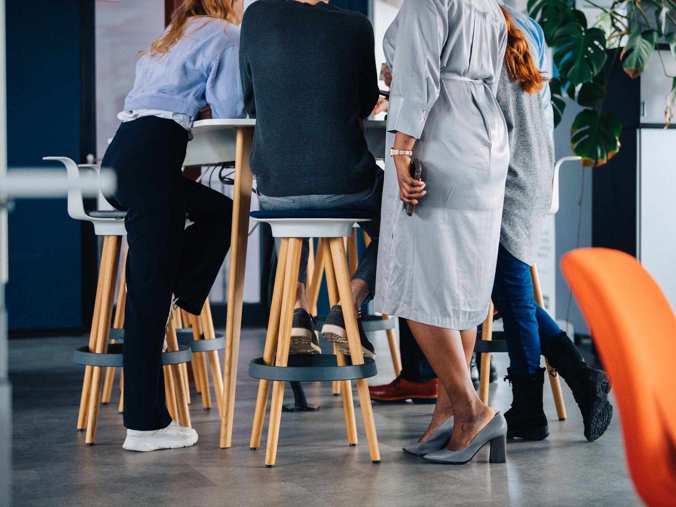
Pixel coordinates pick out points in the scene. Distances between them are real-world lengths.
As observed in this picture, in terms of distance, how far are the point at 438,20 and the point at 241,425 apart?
1.85 metres

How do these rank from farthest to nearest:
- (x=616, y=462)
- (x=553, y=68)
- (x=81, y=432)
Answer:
(x=553, y=68)
(x=81, y=432)
(x=616, y=462)

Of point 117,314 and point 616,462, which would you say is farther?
point 117,314

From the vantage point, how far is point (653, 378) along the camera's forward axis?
6.76ft

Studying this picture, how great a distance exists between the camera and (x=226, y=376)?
4559 millimetres

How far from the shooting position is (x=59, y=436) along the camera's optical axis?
4.92 meters

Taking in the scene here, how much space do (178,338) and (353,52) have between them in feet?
6.17

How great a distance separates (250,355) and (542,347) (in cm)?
377

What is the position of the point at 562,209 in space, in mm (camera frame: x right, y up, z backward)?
(1318, 259, -9007)

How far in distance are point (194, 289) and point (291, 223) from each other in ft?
2.55

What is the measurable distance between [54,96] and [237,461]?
645cm

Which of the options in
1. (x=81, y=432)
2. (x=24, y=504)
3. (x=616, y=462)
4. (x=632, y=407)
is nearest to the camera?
(x=632, y=407)

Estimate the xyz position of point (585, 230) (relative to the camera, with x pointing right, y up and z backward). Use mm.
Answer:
(1367, 127, -8499)

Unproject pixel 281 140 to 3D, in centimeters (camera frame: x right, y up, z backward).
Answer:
(-15, 31, -419)

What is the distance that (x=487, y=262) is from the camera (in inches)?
161

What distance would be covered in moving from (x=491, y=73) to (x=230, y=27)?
970 millimetres

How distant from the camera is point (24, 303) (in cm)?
1033

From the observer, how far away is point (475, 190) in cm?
399

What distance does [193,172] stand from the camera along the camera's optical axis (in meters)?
6.14

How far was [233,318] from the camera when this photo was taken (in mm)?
4582

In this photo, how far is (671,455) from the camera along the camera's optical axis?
2.04m

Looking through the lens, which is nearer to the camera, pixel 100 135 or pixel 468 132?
pixel 468 132

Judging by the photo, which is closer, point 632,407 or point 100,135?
point 632,407
